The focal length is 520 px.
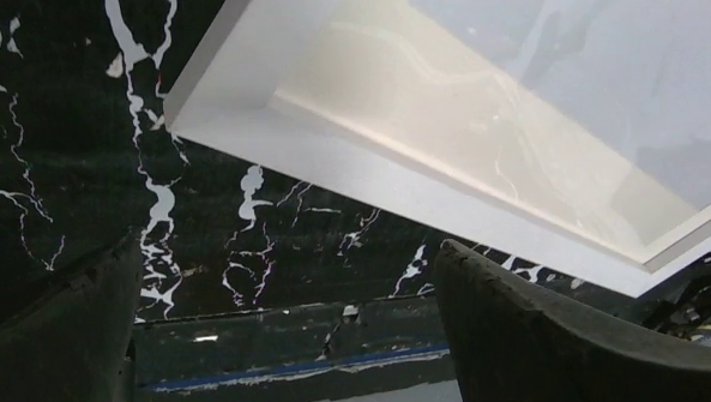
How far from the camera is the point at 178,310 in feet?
0.775

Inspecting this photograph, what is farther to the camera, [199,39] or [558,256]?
[558,256]

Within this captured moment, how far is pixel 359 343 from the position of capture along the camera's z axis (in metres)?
0.322

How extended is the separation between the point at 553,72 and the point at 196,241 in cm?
15.0

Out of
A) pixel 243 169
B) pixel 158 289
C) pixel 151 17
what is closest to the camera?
pixel 151 17

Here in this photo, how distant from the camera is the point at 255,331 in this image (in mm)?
272

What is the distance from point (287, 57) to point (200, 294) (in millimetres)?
132

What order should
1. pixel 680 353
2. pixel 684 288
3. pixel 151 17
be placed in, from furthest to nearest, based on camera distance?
1. pixel 684 288
2. pixel 151 17
3. pixel 680 353

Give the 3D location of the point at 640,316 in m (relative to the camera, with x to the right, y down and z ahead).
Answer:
(0.232, 0.094, 0.455)

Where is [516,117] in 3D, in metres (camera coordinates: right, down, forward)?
(0.061, -0.032, 0.207)

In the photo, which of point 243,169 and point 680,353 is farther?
point 243,169

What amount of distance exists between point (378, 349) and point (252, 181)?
0.185 metres

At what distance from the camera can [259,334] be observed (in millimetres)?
276

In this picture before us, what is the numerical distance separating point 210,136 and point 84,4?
0.049 metres

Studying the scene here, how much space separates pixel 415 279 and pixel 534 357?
7.56 inches

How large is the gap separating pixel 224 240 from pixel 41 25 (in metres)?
0.110

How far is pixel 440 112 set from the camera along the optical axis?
191 mm

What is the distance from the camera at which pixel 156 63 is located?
0.470 feet

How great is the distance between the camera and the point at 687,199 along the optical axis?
12.10 inches

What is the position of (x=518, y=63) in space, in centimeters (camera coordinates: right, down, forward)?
(5.6, -4.8, 18.6)

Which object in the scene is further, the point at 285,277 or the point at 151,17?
the point at 285,277

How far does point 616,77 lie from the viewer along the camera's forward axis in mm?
209

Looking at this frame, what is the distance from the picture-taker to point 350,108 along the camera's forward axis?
7.00 inches
